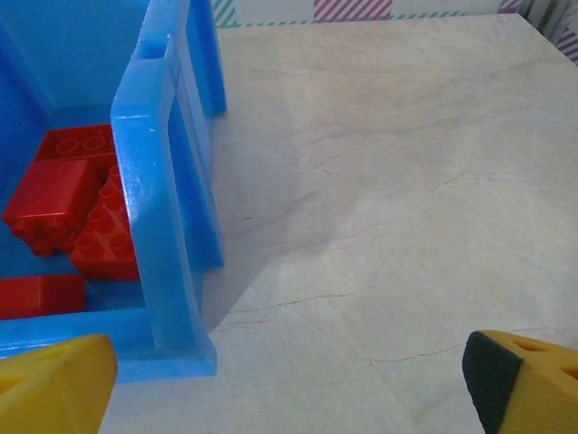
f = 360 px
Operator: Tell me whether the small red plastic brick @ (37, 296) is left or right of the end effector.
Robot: left
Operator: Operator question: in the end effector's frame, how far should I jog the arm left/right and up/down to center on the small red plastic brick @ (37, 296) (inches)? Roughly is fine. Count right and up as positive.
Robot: (-4, -1)
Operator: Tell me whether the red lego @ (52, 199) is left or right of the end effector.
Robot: left
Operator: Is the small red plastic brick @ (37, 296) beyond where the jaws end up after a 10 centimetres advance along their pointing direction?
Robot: no
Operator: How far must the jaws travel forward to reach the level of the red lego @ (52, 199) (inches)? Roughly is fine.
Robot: 4
